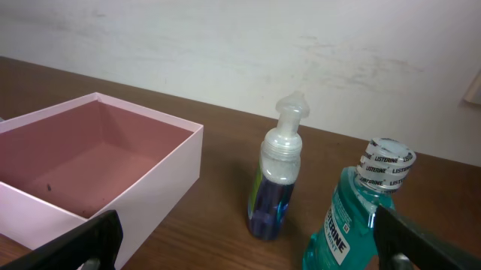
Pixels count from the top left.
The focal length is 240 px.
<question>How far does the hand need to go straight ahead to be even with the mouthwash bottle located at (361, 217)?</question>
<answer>6.6 centimeters or so.</answer>
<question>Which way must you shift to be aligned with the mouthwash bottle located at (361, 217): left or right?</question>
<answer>Looks like right.</answer>
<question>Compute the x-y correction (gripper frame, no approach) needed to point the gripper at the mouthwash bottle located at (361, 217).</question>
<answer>Go 9.0 centimeters right and 5.9 centimeters down.</answer>
